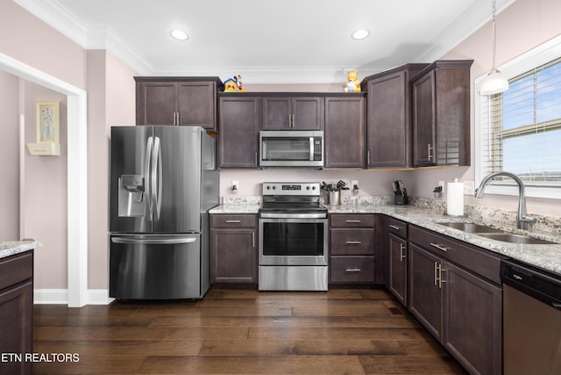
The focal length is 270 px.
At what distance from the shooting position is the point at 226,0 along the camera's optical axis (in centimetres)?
228

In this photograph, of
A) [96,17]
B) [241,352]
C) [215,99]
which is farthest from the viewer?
[215,99]

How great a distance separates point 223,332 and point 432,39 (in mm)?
3531

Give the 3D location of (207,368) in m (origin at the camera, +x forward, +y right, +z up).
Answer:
(1.81, -0.49, -1.20)

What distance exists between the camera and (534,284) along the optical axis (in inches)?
45.5

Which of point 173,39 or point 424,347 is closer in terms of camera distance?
point 424,347

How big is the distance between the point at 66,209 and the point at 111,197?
0.49 meters

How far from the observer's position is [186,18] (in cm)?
254

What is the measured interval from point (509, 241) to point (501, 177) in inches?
27.0

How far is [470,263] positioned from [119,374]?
2284mm

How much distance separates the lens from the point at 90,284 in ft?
9.09

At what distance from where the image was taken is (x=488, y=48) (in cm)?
229

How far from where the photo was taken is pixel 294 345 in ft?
6.71

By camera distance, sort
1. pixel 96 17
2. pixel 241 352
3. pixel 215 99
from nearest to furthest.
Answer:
pixel 241 352
pixel 96 17
pixel 215 99

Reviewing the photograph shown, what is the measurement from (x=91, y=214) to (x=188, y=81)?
1.81 meters

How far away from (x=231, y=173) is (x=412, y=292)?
2516mm

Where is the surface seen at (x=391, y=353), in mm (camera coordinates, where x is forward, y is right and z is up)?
(1951, 794, -1187)

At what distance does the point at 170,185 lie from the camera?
2.70 meters

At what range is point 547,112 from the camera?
1.80 m

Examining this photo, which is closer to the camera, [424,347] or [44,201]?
[424,347]

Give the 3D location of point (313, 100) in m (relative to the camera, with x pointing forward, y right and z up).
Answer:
(3.36, 0.41, 1.07)

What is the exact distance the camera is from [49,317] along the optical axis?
248 cm

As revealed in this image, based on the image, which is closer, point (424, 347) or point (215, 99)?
point (424, 347)
